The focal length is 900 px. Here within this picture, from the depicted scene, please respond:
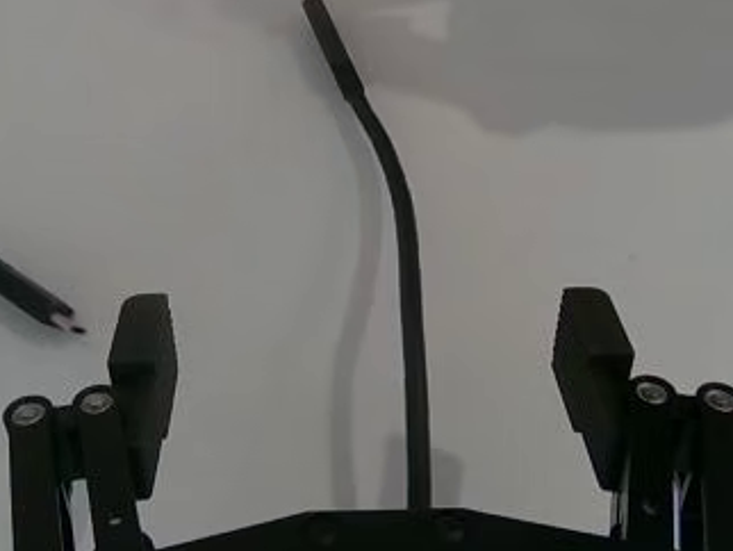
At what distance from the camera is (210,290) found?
0.762ft

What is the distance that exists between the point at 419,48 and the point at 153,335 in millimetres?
164

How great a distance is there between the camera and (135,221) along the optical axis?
0.24m

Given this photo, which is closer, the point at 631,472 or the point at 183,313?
the point at 631,472

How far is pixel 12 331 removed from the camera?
222mm

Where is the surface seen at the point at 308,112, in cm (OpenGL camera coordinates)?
(-1.8, 4.9, -26.9)

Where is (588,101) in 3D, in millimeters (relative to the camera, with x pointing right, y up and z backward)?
(69, 54, -278)

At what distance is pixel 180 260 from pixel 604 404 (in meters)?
0.13

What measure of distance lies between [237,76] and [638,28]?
5.29 inches

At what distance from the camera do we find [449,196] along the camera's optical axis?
0.25 metres

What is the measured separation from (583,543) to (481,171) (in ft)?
0.53

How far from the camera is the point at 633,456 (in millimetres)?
141

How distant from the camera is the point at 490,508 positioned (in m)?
0.21

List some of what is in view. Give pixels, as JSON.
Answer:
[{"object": "thin glossy cable", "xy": [399, 174]}]

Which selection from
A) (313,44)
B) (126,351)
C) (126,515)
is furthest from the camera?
(313,44)

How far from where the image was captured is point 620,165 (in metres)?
0.26

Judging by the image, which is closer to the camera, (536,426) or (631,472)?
(631,472)

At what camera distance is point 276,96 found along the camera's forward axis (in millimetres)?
272
